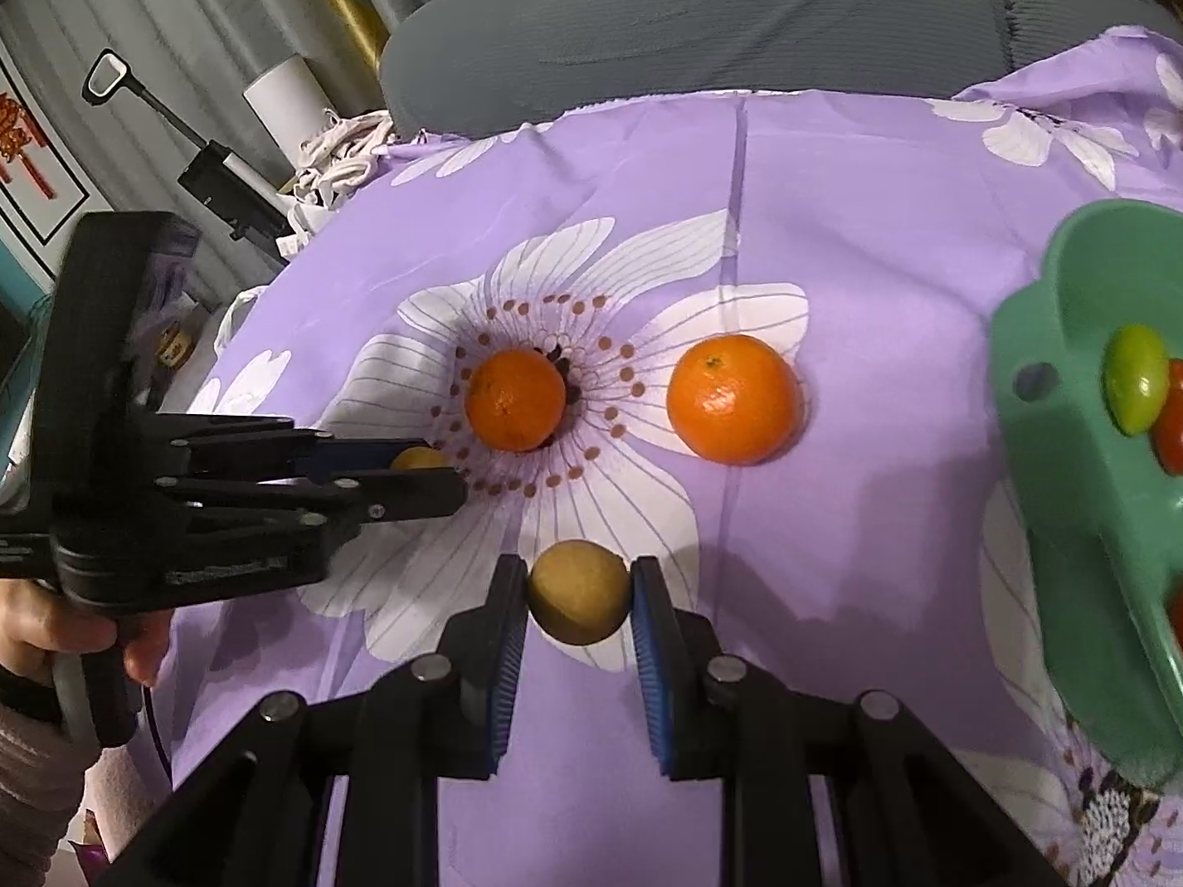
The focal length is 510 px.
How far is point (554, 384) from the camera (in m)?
0.20
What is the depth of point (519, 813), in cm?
12.6
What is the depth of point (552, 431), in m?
0.21
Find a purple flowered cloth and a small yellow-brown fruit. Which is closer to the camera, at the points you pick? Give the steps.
Purple flowered cloth: pixel (863, 232), depth: about 21.6 cm
Small yellow-brown fruit: pixel (577, 581), depth: about 10.9 cm
Compare the depths: 10.9 < 21.6
Answer: small yellow-brown fruit
